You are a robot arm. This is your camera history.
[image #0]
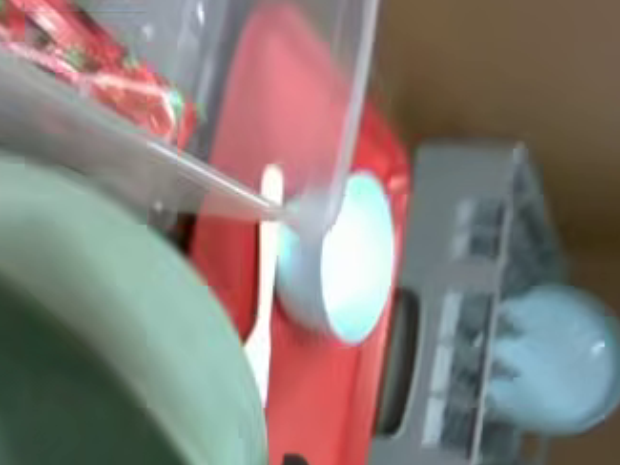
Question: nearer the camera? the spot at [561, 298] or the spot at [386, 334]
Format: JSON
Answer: {"value": "spot at [386, 334]"}

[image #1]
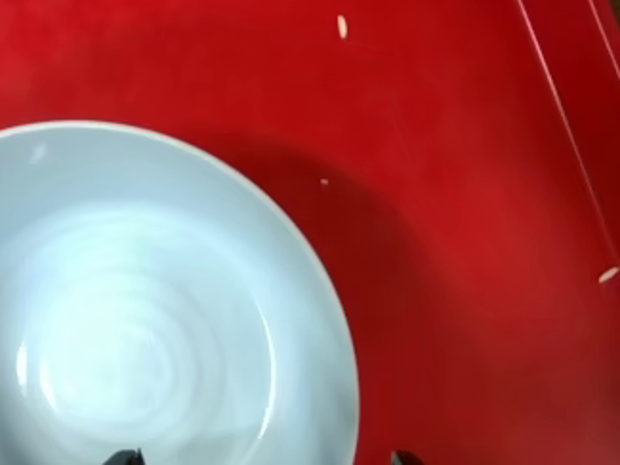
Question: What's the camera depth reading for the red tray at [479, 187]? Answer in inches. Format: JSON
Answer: {"value_in": 7.2}

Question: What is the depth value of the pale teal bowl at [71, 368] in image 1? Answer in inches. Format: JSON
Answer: {"value_in": 6.4}

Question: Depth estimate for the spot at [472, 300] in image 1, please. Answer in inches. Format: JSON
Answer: {"value_in": 7.1}

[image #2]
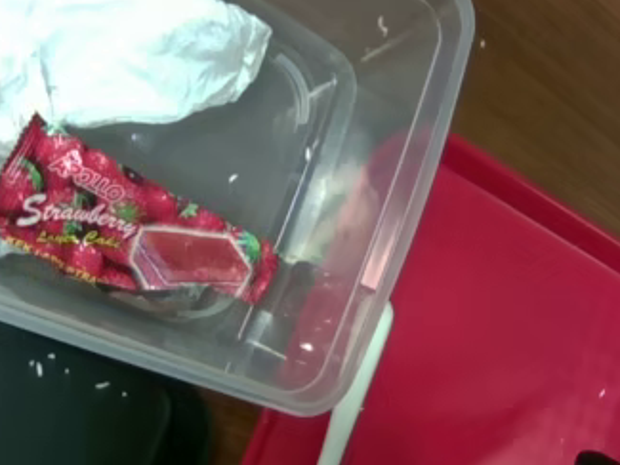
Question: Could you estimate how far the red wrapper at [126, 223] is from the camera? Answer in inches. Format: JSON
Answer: {"value_in": 11.1}

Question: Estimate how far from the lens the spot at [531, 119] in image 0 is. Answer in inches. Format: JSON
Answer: {"value_in": 31.1}

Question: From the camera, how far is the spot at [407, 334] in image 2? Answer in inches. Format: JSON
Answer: {"value_in": 14.2}

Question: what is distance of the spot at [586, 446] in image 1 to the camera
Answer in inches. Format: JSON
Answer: {"value_in": 7.1}

